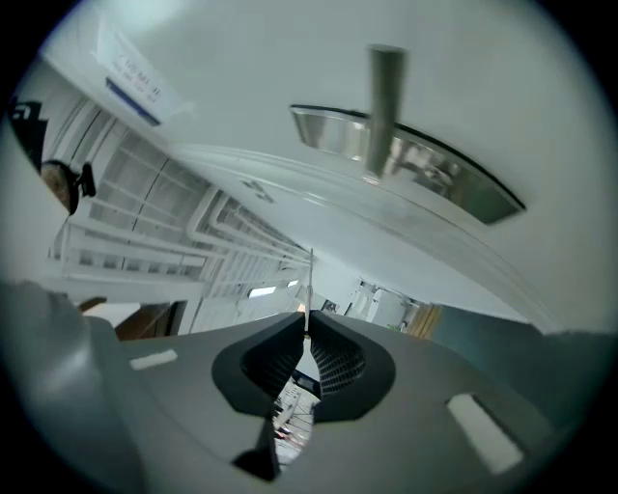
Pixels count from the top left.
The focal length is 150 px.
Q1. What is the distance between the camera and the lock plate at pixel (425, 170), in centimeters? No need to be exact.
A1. 14 centimeters

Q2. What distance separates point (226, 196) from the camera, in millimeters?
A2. 1296 millimeters

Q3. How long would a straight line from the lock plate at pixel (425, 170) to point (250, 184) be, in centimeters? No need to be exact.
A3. 62 centimeters

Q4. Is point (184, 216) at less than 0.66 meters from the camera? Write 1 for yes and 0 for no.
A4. 0

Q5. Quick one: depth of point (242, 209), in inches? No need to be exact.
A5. 62 inches

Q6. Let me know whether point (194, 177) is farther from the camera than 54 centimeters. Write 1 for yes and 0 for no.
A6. 1

